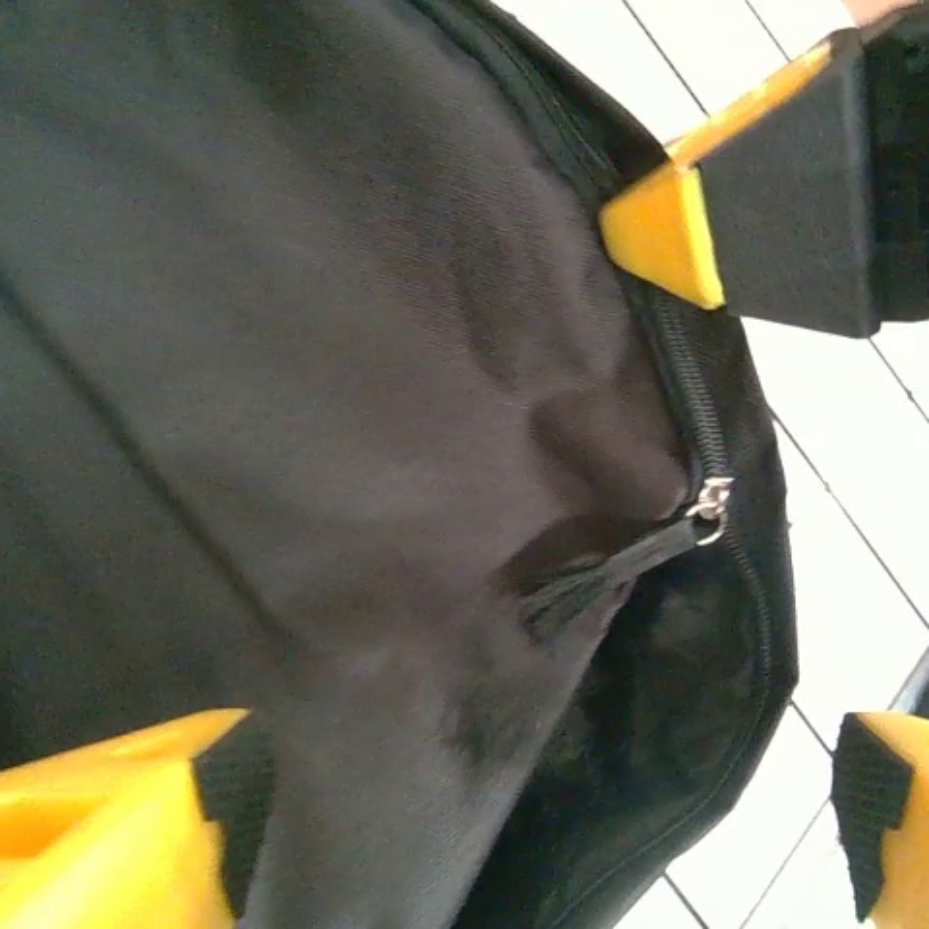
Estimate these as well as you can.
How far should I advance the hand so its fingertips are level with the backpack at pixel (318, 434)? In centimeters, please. 10.2 centimeters
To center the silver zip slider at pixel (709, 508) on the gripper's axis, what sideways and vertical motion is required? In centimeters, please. 4.2 centimeters to the right and 2.5 centimeters down
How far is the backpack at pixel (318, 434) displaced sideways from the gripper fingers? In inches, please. 2.2 inches to the left
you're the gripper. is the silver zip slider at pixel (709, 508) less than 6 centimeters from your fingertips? no
